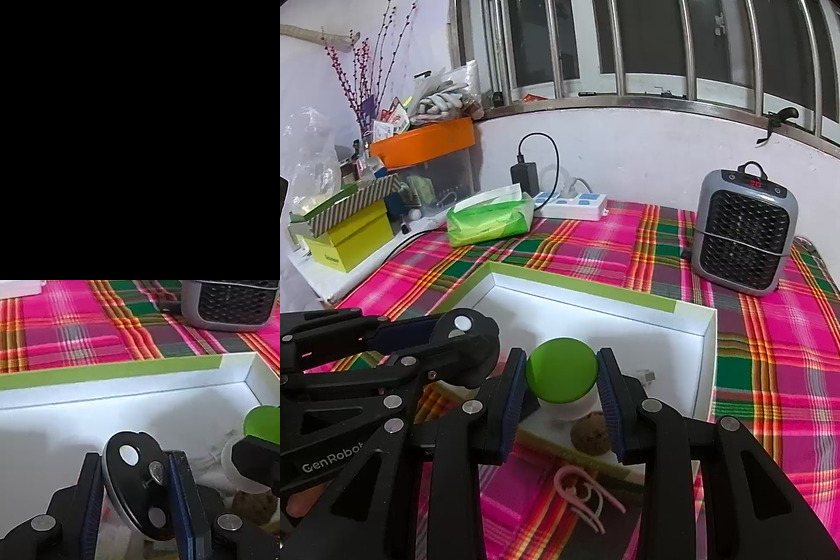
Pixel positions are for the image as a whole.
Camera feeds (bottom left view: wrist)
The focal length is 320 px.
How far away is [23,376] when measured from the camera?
0.709ft

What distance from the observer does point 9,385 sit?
0.716ft

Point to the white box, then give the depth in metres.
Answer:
[52,411], 0.239 metres

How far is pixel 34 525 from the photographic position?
0.079 metres

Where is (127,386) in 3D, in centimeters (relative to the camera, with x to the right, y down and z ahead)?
(-1.0, -2.7, 25.2)

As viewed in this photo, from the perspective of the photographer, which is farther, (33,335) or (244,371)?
(33,335)

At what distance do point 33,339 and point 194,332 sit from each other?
0.180m

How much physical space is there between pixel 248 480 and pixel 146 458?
0.044 m

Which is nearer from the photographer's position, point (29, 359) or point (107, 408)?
point (107, 408)

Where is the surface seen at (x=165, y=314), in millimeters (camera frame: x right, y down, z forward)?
(32, -129, 373)

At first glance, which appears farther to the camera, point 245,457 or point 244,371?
point 244,371

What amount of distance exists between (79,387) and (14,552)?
18.0 cm

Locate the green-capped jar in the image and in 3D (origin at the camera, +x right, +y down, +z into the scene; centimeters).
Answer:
(274,429), at (6.1, 0.5, 13.5)

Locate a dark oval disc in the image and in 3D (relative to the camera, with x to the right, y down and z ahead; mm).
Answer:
(139, 484), at (0, 24, 116)

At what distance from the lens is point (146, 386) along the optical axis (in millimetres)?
258

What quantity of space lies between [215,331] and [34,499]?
0.278m

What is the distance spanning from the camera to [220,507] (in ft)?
0.301

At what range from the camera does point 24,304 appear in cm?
35.7

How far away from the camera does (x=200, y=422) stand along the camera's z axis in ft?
0.819

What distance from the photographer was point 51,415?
236 millimetres
